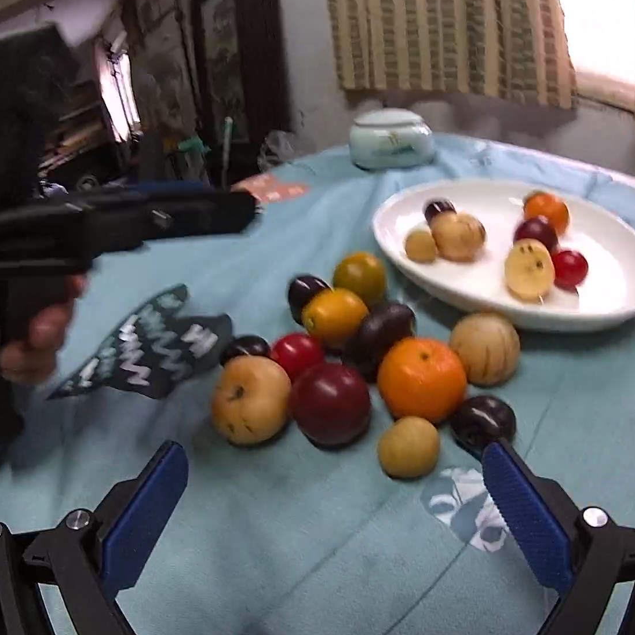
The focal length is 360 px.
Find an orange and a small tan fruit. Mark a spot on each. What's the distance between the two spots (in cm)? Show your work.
Orange: at (420, 375), depth ≈ 16.5 cm
Small tan fruit: at (407, 448), depth ≈ 15.0 cm
Gap in the image plane ≈ 3.2 cm
Depth gap = 16.5 − 15.0 = 1.5 cm
Distance = √(gap in the image plane² + depth gap²) = √(3.2² + 1.5²) = 3.5 cm
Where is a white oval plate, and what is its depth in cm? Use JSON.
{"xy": [620, 286], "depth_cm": 22.3}
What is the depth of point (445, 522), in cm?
13.8
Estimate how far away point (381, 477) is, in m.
0.160
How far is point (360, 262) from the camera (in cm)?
24.3
